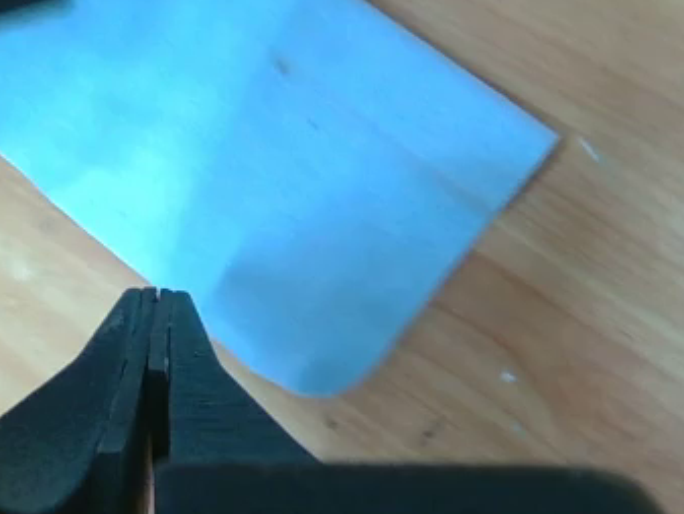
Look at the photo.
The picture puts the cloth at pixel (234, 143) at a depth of 160 mm.
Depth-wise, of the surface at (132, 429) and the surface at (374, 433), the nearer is the surface at (132, 429).
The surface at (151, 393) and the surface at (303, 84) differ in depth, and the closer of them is the surface at (151, 393).
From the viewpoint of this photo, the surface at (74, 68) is 165 mm away.
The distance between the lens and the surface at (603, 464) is 156 mm.
